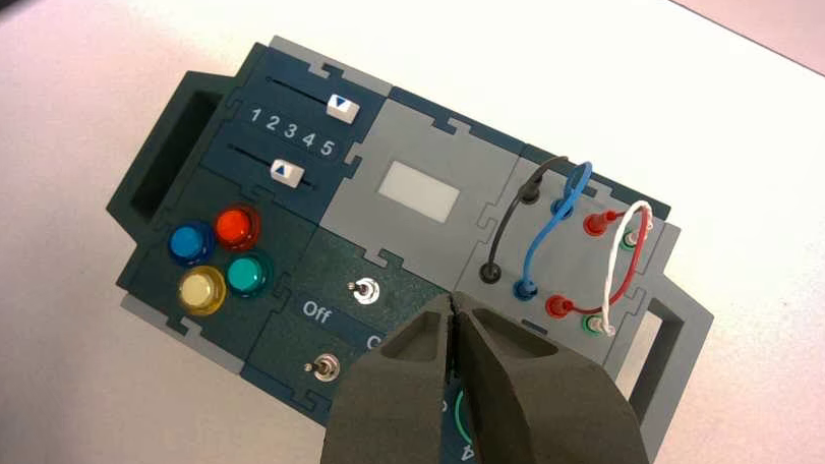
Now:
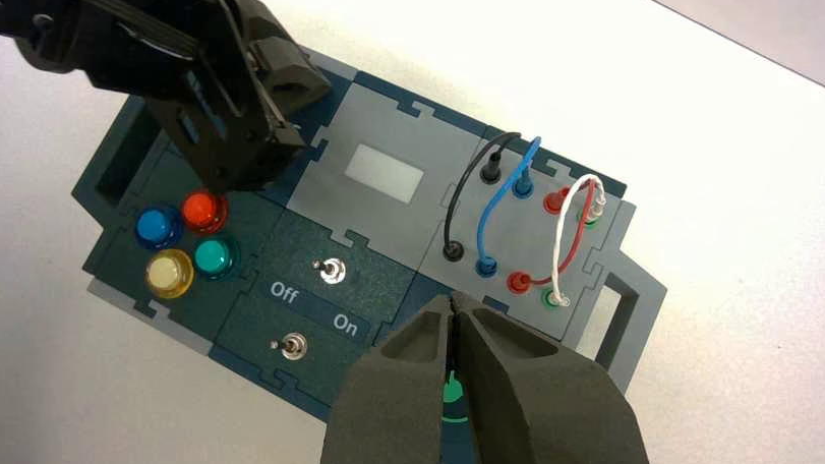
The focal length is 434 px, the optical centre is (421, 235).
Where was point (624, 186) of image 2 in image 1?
[668, 208]
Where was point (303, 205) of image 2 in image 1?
[336, 223]
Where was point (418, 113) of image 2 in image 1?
[454, 130]
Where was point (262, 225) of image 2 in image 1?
[295, 243]
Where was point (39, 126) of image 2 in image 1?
[72, 137]
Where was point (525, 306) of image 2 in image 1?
[564, 331]
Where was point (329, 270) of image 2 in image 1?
[362, 290]
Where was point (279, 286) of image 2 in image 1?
[311, 305]
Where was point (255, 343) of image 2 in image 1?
[288, 363]
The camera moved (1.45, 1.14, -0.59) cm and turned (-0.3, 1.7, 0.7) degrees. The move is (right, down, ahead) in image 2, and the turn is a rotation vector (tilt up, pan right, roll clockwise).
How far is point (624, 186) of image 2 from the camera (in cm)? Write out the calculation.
In image 1: (668, 208)
Lens distortion: small
With the camera's turn undone = (668, 208) rotated by (0.3, -1.7, -0.7) degrees = (651, 203)
Parallax in x = 651 - 624 = 27 px
Pixels from centre = 651 - 421 = 230 px
Depth = (focal length × move right - pixels from centre × move ahead) / parallax = (434 × 1.45 - 230 × (-0.59)) / 27 = (629.3 - (-135.7)) / 27 = 765 / 27 = 28.3 cm
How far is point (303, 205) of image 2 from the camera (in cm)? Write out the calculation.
In image 1: (336, 223)
Lens distortion: small
With the camera's turn undone = (336, 223) rotated by (0.3, -1.7, -0.7) degrees = (322, 222)
Parallax in x = 322 - 303 = 19 px
Pixels from centre = 322 - 421 = -99 px
Depth = (focal length × move right - pixels from centre × move ahead) / parallax = (434 × 1.45 - (-99) × (-0.59)) / 19 = (629.3 - 58.41) / 19 = 570.89 / 19 = 30.0 cm
